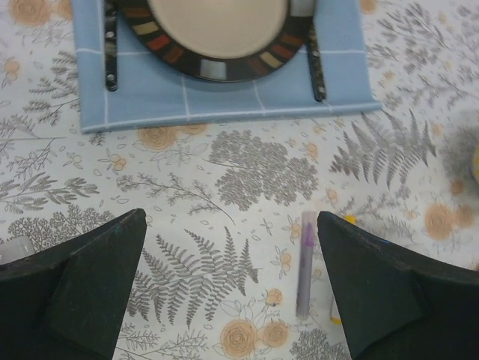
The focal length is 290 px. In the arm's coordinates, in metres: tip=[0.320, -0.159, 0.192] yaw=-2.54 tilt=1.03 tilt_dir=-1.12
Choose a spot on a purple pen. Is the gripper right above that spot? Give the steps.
Purple pen: at (308, 229)
Where the gripper would land: (194, 221)
Offset right in the picture ≈ 0.127 m
Offset up in the picture ≈ -0.009 m
Picture right, in the arm's axes = (cos(yaw), sin(yaw)) = (cos(-2.54), sin(-2.54)) = (-0.824, -0.566)
Picture up, in the arm's axes = (-sin(yaw), cos(yaw)) = (0.566, -0.824)
Move = offset right * picture right + offset up * picture up = 0.127 * (-0.824, -0.566) + (-0.009) * (0.566, -0.824) = (-0.110, -0.064) m
Target = tip + move = (0.320, -0.159) + (-0.110, -0.064) = (0.210, -0.223) m
Length of the move = sqrt((-0.110)^2 + (-0.064)^2) = 0.127 m
Lined up (within 0.02 m)? 0.127 >= 0.02, so no
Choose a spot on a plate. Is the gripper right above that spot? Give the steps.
Plate: at (217, 40)
Where the gripper would land: (194, 221)
Offset right in the picture ≈ 0.018 m
Offset up in the picture ≈ 0.198 m
Picture right, in the arm's axes = (cos(yaw), sin(yaw)) = (cos(-2.54), sin(-2.54)) = (-0.824, -0.566)
Picture up, in the arm's axes = (-sin(yaw), cos(yaw)) = (0.566, -0.824)
Move = offset right * picture right + offset up * picture up = 0.018 * (-0.824, -0.566) + 0.198 * (0.566, -0.824) = (0.097, -0.173) m
Target = tip + move = (0.320, -0.159) + (0.097, -0.173) = (0.417, -0.332) m
Length of the move = sqrt(0.097^2 + (-0.173)^2) = 0.198 m
Lined up (within 0.02 m)? 0.198 >= 0.02, so no
